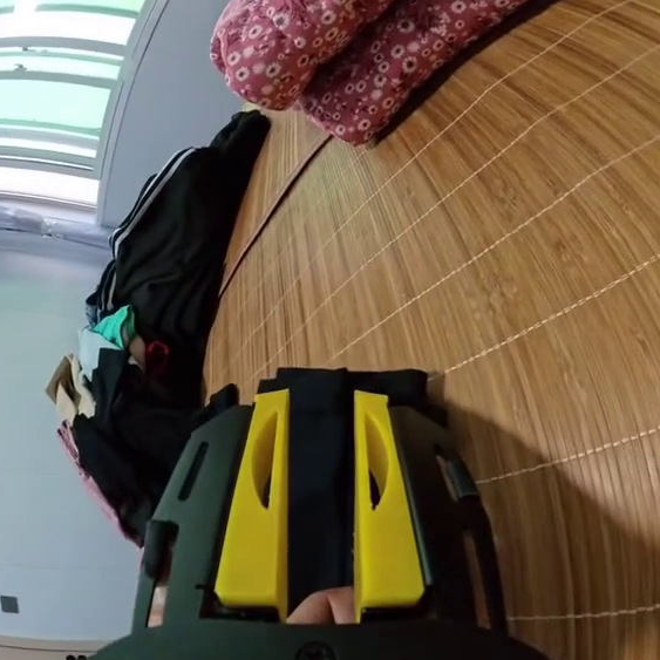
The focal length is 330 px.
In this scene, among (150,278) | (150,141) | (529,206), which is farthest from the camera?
(150,141)

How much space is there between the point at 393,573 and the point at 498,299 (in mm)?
160

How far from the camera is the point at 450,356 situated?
0.19 m

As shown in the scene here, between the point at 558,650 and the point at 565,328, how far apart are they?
0.15 m

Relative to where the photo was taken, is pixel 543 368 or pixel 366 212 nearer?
pixel 543 368

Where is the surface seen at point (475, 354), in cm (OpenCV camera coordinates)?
(8.2, 1.1, 17.6)

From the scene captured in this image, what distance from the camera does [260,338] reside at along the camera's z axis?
1.449ft

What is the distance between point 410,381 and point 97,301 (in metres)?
0.91

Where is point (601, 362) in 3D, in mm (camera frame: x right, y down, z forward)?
(122, 7, 118)

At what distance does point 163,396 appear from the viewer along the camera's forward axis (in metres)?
0.58

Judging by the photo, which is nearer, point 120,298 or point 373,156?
point 373,156

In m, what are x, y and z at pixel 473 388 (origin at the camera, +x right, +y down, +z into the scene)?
(0.080, 0.030, 0.171)

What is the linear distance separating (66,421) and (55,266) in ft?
7.06

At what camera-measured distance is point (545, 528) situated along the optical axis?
0.11 meters

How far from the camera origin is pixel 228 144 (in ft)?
2.28

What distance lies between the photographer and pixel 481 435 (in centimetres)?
15.8

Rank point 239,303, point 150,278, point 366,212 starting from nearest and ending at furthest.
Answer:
point 366,212 < point 239,303 < point 150,278

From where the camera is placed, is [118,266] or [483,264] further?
[118,266]

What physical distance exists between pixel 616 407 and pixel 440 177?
0.649ft

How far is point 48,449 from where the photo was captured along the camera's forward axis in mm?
1481

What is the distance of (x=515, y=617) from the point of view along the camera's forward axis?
0.331ft

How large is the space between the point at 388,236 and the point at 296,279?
15.1 centimetres

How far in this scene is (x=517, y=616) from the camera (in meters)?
0.10
